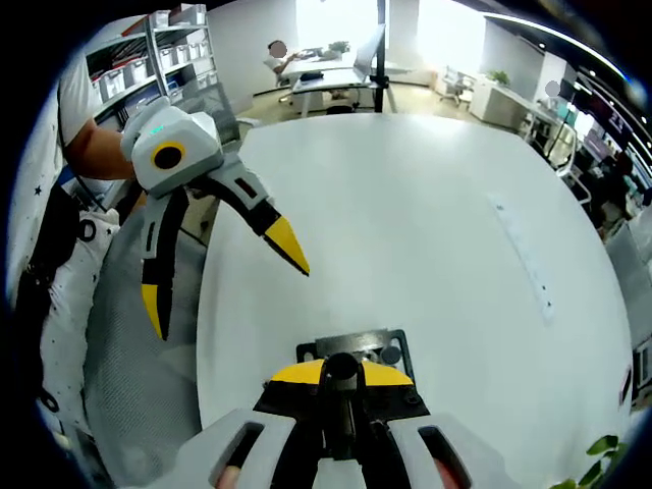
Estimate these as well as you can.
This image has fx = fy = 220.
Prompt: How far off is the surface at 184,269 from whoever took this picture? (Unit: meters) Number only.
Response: 0.308

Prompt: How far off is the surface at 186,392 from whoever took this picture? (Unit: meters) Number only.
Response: 0.224

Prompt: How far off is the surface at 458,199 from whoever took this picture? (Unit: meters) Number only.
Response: 0.379

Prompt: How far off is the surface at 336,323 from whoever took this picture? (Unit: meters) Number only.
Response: 0.270

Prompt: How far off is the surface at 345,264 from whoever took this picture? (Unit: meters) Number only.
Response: 0.315

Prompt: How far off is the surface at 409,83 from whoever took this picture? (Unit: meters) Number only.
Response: 2.985

